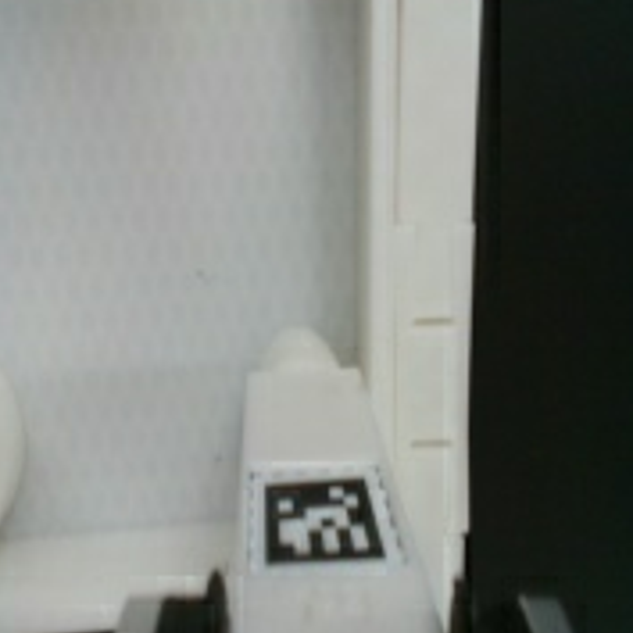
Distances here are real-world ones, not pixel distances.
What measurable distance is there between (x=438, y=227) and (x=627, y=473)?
0.10 meters

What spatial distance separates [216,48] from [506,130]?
92mm

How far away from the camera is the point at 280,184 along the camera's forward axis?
0.18 metres

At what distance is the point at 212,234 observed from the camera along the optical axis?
6.96 inches

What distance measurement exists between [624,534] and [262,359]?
0.434ft

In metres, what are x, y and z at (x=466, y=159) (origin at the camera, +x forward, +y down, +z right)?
(0.154, -0.024, 0.040)

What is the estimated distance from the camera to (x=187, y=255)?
0.18m

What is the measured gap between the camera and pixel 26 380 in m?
0.18

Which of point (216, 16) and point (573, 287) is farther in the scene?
point (573, 287)

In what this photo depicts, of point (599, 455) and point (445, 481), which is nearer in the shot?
point (445, 481)

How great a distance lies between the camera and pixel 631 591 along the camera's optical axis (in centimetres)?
20.4

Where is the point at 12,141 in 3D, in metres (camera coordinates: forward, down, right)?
(0.169, -0.029, -0.091)

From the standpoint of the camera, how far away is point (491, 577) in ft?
0.65

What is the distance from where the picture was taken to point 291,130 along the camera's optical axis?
17.5 cm

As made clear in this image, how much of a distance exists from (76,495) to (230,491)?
0.05 meters

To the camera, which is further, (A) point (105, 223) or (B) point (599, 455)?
(B) point (599, 455)

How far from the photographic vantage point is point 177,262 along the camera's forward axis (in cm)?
17.7

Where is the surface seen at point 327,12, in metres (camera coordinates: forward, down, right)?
(0.172, -0.052, 0.003)

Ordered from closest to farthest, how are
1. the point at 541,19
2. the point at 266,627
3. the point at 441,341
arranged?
the point at 266,627 → the point at 441,341 → the point at 541,19

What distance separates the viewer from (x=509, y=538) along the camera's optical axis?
0.20 metres

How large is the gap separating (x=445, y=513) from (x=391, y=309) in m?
0.04

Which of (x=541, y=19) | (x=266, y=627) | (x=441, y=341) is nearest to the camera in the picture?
(x=266, y=627)
